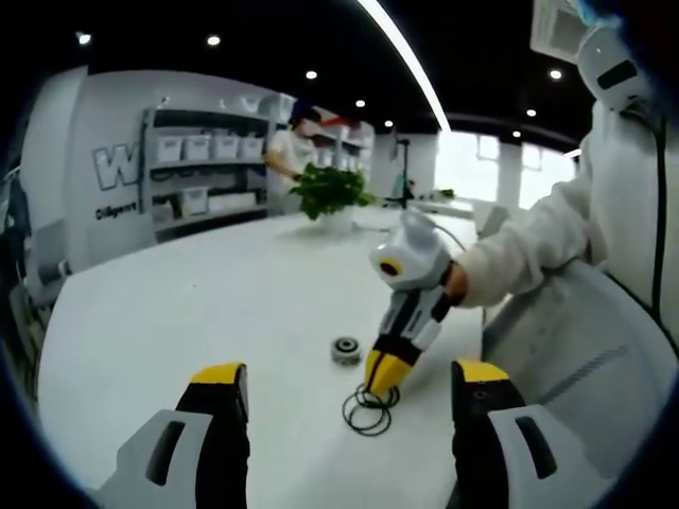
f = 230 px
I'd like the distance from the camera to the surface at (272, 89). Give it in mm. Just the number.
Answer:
2565
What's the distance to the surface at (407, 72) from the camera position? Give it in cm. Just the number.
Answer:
260.0
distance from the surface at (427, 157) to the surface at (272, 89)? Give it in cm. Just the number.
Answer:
374.4
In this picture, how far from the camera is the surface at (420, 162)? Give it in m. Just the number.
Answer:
4.834
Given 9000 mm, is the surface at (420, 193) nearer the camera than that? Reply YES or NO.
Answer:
YES.
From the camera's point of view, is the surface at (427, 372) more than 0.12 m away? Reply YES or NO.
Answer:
YES.
